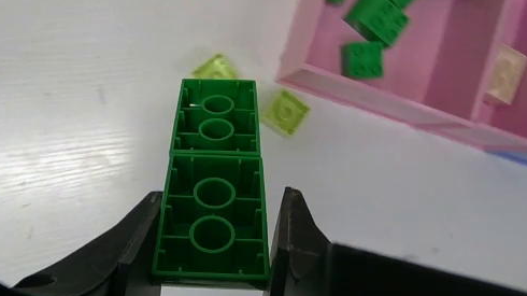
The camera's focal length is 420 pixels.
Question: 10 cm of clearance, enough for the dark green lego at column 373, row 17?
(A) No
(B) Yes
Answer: B

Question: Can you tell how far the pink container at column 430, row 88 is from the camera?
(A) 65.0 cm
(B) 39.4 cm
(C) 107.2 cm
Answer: B

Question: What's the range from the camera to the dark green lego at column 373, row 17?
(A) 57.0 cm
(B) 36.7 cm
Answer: B

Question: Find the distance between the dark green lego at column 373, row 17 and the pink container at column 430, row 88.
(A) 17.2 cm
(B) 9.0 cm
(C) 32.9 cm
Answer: B

